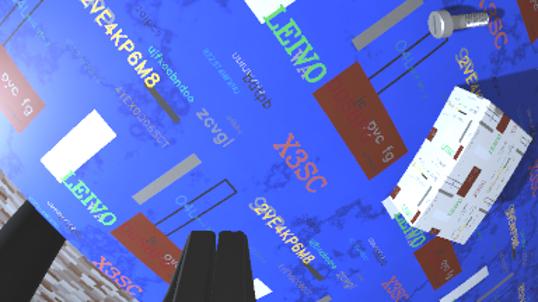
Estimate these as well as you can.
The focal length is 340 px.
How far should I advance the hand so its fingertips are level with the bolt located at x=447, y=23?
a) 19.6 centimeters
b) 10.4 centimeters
b)
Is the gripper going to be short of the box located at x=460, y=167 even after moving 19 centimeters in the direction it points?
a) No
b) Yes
a)
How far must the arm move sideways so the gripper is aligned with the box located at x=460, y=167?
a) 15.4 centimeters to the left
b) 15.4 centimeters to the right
b)
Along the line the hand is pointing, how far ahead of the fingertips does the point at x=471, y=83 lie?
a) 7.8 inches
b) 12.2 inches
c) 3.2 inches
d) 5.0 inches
d)
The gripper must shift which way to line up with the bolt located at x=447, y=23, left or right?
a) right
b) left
a)
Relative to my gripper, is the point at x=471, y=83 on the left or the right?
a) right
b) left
a)
